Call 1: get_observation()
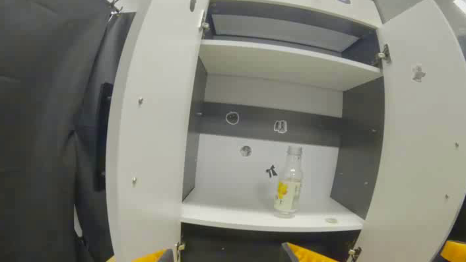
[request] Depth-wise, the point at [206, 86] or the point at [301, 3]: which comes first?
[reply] point at [301, 3]
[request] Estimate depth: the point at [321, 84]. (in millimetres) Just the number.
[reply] 719
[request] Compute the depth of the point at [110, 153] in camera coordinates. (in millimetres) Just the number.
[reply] 187
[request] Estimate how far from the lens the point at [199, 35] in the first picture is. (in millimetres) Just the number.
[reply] 448
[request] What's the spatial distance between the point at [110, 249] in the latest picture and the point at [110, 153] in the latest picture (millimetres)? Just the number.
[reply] 1217
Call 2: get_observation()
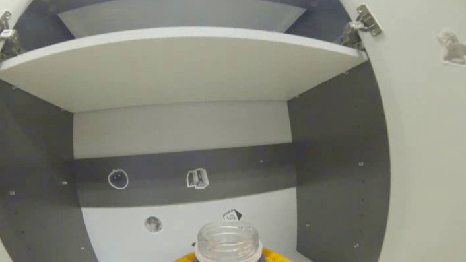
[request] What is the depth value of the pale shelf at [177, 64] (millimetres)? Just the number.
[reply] 270
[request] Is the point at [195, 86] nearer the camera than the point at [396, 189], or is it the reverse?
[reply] point at [396, 189]
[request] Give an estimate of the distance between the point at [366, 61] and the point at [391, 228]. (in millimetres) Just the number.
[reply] 288
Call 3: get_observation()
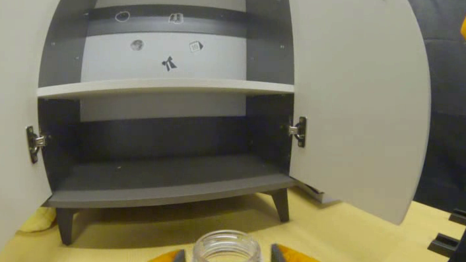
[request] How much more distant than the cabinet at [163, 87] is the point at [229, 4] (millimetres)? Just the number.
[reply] 297
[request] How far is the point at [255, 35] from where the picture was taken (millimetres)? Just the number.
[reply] 614
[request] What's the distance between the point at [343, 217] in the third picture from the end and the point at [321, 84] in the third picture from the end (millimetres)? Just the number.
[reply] 524
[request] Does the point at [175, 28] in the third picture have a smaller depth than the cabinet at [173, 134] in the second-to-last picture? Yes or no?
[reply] No.
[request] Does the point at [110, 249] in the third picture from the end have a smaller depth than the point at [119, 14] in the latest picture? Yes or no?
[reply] No.
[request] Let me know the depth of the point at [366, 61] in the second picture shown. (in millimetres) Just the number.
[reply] 265
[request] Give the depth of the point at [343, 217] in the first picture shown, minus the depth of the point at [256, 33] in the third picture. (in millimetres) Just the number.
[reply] -85
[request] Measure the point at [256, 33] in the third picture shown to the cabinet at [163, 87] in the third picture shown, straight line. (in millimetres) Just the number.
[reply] 424
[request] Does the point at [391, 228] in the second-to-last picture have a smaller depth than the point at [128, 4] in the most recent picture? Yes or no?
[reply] Yes.
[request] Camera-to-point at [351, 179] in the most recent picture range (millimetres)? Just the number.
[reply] 310
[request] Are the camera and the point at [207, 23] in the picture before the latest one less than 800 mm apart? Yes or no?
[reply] Yes.
